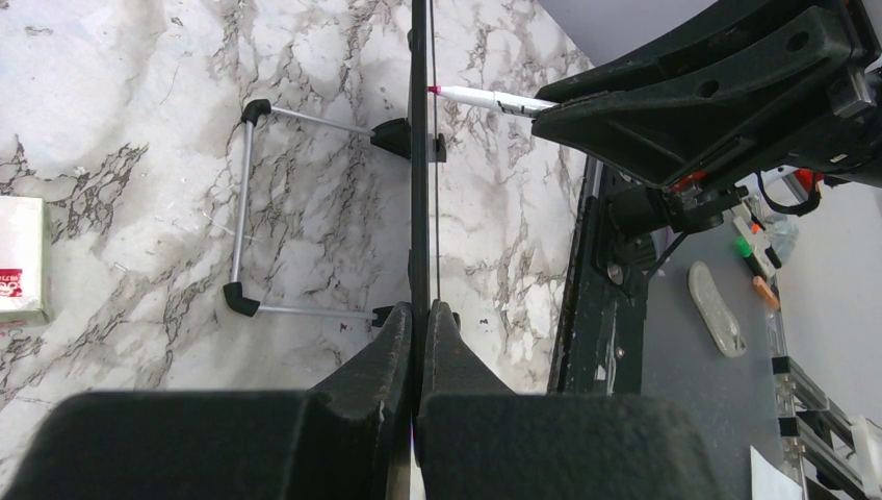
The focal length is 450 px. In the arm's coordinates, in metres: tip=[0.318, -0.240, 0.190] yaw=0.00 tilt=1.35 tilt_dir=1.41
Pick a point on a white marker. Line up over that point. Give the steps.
White marker: at (522, 106)
Spot straight below the gripper: (268, 382)
Error right in the picture ≈ 0.061 m
Error up in the picture ≈ 0.121 m
Picture right, in the arm's axes = (cos(yaw), sin(yaw)) = (cos(0.00), sin(0.00)) = (1.000, 0.000)
Picture up, in the arm's axes = (-sin(yaw), cos(yaw)) = (0.000, 1.000)
Move = error right × picture right + error up × picture up = 0.061 × (1.000, 0.000) + 0.121 × (0.000, 1.000) = (0.061, 0.121) m
Goal = tip + move = (0.318, -0.240) + (0.061, 0.121) = (0.379, -0.119) m
Distance to move = √(0.061² + 0.121²) = 0.136 m
Lined up to begin with (within 0.02 m)? 0.136 ≥ 0.02, so no
